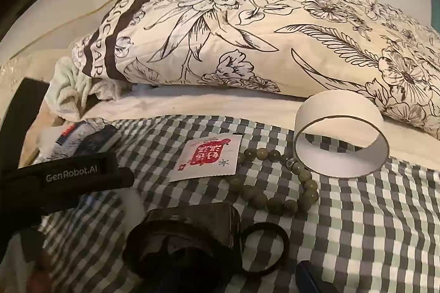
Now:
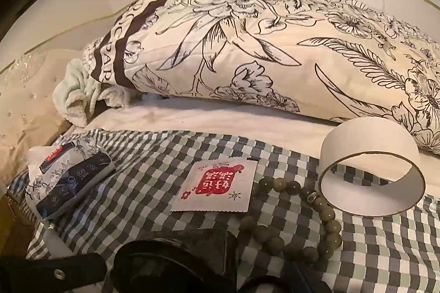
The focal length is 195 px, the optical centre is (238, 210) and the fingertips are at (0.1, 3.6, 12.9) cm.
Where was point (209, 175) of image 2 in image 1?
[200, 149]
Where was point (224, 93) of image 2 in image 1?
[210, 79]
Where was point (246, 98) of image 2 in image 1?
[230, 82]
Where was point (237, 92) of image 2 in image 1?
[222, 78]
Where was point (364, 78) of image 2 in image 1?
[338, 59]
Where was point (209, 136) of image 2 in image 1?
[198, 118]
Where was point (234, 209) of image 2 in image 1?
[224, 173]
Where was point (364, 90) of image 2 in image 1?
[339, 70]
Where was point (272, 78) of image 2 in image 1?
[253, 64]
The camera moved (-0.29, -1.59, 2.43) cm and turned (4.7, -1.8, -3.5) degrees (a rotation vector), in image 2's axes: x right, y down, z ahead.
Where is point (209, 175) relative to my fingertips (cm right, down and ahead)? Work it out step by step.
Match in image 1: (200, 149)
Lens distortion: too large to triangulate
Depth by eye ≈ 15.9 cm
Right of the camera = (x - centre x) × depth / focal length = (209 - 238) × 15.9 / 195 = -2.4 cm
Down from the camera = (y - centre y) × depth / focal length = (175 - 210) × 15.9 / 195 = -2.9 cm
From the fingertips = (right, down, depth) - fingertips = (-2.4, -2.9, 15.9) - (0.1, 3.6, 12.9) = (-2.5, -6.5, 3.0) cm
Between the fingers? no
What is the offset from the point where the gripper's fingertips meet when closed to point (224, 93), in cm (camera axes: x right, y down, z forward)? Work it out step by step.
Match in image 1: (210, 79)
Lens distortion: too large to triangulate
Depth by eye ≈ 21.8 cm
Right of the camera ≈ -1.8 cm
Down from the camera ≈ -15.0 cm
From the fingertips = (right, down, depth) - fingertips = (-1.8, -15.0, 21.8) - (0.1, 3.6, 12.9) = (-1.9, -18.6, 8.9) cm
Between the fingers? no
